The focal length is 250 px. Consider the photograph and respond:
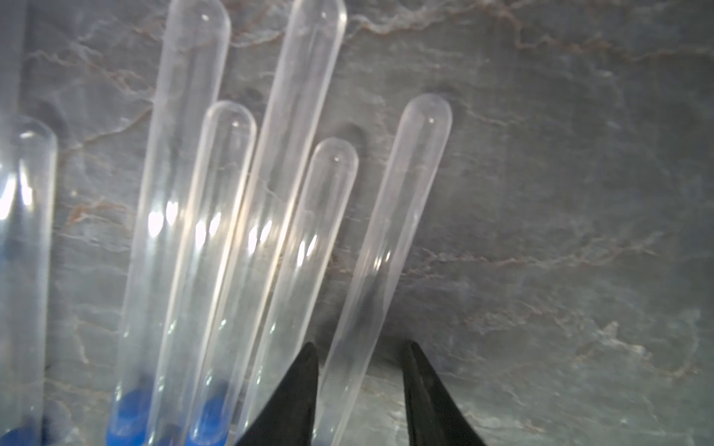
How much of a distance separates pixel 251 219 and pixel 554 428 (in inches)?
5.59

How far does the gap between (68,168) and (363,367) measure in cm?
12.5

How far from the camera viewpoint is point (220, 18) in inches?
2.82

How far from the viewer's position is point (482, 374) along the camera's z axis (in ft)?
0.319

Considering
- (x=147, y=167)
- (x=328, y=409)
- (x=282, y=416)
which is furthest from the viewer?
(x=328, y=409)

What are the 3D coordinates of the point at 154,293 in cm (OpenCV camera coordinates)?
(-7.9, 2.8, 9.7)

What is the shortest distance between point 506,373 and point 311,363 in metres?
0.074

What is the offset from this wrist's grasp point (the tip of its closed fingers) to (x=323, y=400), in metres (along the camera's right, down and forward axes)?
(-0.016, 0.021, 0.010)

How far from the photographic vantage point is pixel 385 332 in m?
0.095

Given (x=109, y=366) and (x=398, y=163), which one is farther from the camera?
(x=109, y=366)

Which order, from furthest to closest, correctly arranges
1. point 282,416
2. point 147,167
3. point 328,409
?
point 328,409 → point 147,167 → point 282,416

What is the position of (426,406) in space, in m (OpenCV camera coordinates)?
(0.018, 0.047, 0.067)

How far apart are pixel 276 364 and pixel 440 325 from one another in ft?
0.218

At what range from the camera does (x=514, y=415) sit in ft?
0.332

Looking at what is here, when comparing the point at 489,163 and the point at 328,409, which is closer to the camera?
the point at 489,163

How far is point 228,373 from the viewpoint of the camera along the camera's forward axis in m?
0.104

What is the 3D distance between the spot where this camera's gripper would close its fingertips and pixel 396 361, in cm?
1.5

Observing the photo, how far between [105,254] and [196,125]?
0.201ft

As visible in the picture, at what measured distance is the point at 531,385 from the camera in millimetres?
97

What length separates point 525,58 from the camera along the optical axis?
70 mm

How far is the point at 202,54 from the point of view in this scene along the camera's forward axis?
0.244 feet

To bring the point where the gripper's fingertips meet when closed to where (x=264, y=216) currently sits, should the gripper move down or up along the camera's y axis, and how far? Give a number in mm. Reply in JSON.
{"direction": "up", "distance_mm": 51}

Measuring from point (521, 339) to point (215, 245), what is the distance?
0.116m

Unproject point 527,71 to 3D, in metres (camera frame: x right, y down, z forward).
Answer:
(0.047, -0.038, 0.070)

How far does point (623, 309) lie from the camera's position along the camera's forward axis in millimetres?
87

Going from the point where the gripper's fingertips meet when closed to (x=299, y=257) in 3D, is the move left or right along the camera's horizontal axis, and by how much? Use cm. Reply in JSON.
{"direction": "left", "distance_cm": 2.1}

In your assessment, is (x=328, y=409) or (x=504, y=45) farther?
(x=328, y=409)
